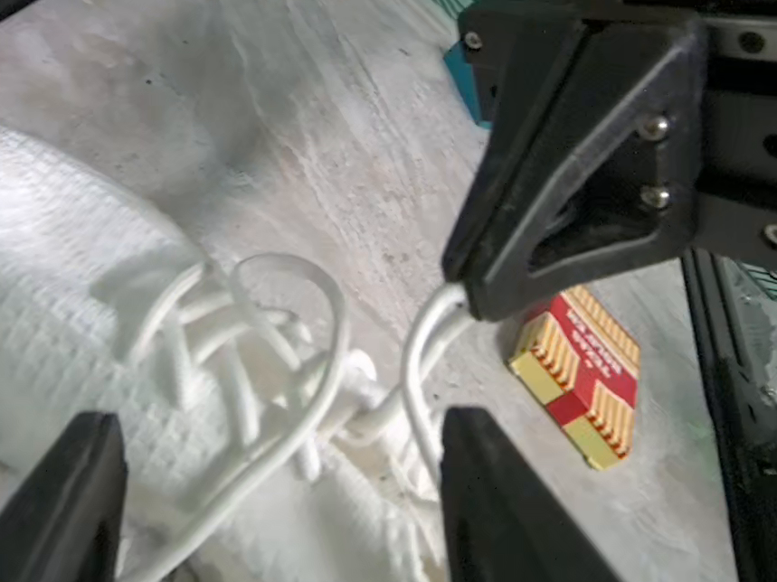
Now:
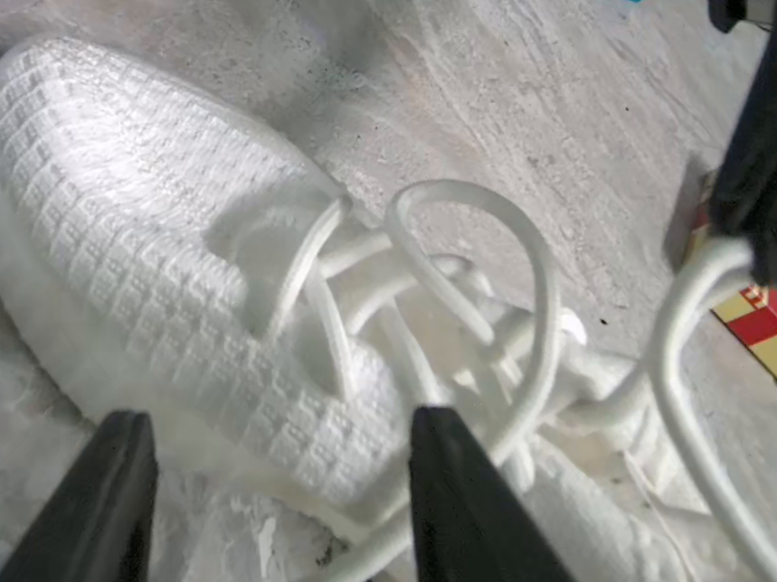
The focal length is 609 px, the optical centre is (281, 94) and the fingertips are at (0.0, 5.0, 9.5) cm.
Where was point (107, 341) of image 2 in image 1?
out of view
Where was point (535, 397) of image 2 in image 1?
[320, 405]
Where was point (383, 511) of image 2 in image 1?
[207, 498]
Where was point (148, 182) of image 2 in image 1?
[49, 242]
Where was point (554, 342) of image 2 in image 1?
[340, 369]
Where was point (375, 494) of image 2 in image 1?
[202, 486]
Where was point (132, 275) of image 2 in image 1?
[27, 312]
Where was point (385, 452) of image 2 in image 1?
[212, 451]
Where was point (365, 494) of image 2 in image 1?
[194, 487]
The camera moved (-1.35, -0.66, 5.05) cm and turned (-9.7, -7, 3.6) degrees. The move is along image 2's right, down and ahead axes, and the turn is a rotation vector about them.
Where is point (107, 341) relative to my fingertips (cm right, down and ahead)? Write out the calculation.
In image 1: out of view, so can't triangulate
Depth by eye ≈ 13.5 cm
Right of the camera ≈ -3.8 cm
Down from the camera ≈ 5.1 cm
Offset = (right, down, depth) - fingertips = (-3.8, 5.1, 13.5) - (0.0, 5.0, 9.5) = (-3.8, 0.1, 4.0) cm
Would the fingertips close on that exact spot? no
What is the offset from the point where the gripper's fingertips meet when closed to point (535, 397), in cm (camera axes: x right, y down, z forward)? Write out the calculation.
In image 1: (320, 405)
Lens distortion: small
Corrected for the turn = (320, 405) rotated by (9.7, 7, -3.6) degrees = (406, 283)
Disparity in x = 406 - 535 = -129 px
Pixels from centre = 406 - 281 = 125 px
Depth = (focal length * move right - pixels from centre * move ahead) / disparity = (609 * (-1.35) - 125 * 5.05) / (-129) = (-822.15 - 631.25) / (-129) = -1453.4 / (-129) = 11.3 cm
Right of the camera ≈ 4.7 cm
Down from the camera ≈ 5.2 cm
Offset = (right, down, depth) - fingertips = (4.7, 5.2, 11.3) - (0.0, 5.0, 9.5) = (4.7, 0.2, 1.8) cm
Would the fingertips close on that exact spot? maybe
